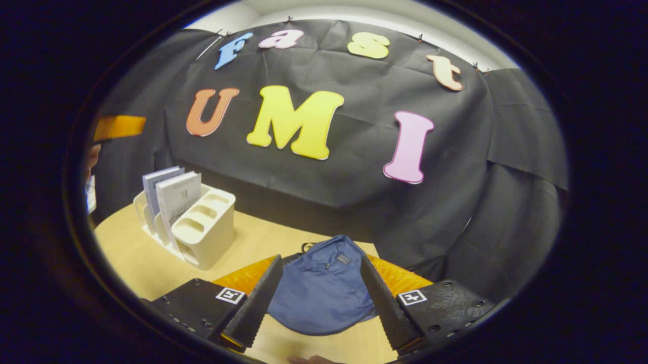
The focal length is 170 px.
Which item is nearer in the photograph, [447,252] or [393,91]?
[393,91]

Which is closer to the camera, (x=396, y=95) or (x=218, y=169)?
(x=396, y=95)

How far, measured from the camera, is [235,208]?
2.345 feet

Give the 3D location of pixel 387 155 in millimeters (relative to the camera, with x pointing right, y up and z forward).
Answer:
(250, 180, 578)

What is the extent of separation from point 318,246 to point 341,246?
79 millimetres

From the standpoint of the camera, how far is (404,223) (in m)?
0.66

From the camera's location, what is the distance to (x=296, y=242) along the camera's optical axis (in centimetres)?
63.7

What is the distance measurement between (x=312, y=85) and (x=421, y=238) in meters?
0.90

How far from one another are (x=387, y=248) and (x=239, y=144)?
0.84 meters

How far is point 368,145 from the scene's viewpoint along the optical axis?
577 millimetres

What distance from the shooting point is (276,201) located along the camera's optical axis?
66.8 centimetres

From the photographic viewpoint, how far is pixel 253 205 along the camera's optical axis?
691 mm

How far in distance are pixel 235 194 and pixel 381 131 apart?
2.238 ft

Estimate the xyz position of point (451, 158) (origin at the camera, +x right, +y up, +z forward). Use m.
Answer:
(0.559, 0.190, 0.539)

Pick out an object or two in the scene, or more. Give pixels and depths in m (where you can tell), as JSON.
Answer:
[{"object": "schoolbag", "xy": [324, 293]}, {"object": "bookshelf", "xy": [202, 227], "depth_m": 0.343}]

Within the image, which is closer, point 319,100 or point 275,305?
point 275,305

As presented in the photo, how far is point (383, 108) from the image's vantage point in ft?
1.73

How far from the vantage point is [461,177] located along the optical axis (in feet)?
1.82
